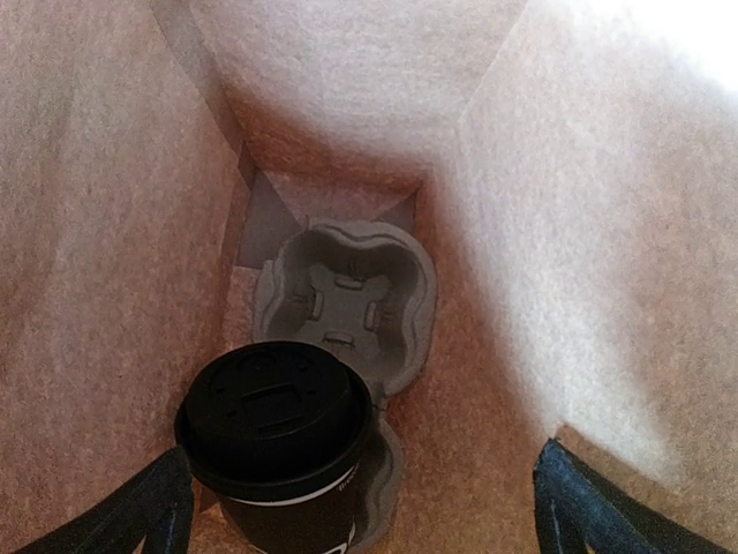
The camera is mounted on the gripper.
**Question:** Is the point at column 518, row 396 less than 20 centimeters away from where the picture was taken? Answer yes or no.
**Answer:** yes

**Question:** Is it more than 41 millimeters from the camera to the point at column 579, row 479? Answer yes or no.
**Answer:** yes

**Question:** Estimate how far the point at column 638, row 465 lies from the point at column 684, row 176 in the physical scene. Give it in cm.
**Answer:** about 6.1 centimeters

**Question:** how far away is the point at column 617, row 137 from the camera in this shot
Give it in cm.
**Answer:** about 8.1 centimeters

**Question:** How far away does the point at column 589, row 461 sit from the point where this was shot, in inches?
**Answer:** about 3.1 inches

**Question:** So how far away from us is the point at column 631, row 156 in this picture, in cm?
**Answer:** about 7.7 centimeters

